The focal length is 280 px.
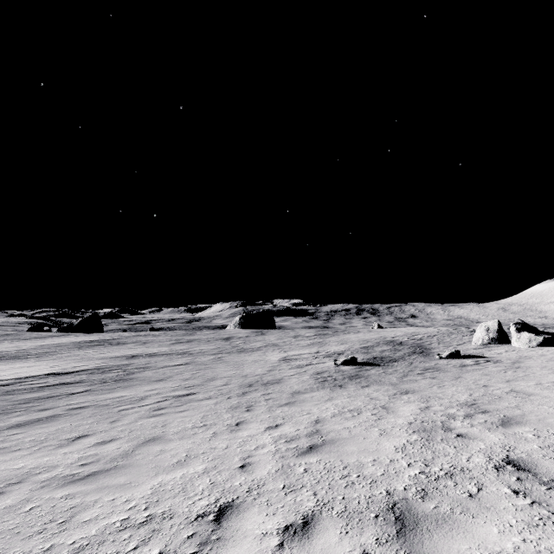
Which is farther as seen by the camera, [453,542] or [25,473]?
[25,473]

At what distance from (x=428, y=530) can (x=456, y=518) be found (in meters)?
0.39

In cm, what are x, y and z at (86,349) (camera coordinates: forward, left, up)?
(3625, 2487, -946)

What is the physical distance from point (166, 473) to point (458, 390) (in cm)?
922

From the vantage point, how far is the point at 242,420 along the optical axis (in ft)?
25.8

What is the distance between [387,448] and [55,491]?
567 centimetres

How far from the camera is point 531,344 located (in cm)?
2095

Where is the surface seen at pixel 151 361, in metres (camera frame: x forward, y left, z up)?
(23.56, 10.71, -7.18)

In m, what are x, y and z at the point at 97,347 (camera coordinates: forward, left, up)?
(38.00, 24.64, -9.68)

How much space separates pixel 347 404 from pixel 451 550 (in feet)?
20.8

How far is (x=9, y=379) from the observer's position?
1742cm

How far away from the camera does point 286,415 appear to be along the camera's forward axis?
316 inches

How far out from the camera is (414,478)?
3.90 m

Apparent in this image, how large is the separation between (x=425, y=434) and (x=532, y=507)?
258 cm

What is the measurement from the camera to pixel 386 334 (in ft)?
130

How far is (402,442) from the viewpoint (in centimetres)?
520

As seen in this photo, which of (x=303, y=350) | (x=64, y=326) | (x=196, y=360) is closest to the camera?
(x=196, y=360)

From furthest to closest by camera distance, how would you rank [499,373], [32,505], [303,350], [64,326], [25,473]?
1. [64,326]
2. [303,350]
3. [499,373]
4. [25,473]
5. [32,505]

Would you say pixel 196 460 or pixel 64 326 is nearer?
pixel 196 460

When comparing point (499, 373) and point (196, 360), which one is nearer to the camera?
point (499, 373)

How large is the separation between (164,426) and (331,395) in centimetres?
579

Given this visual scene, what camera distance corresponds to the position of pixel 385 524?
9.96ft

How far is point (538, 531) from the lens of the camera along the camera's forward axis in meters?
2.65
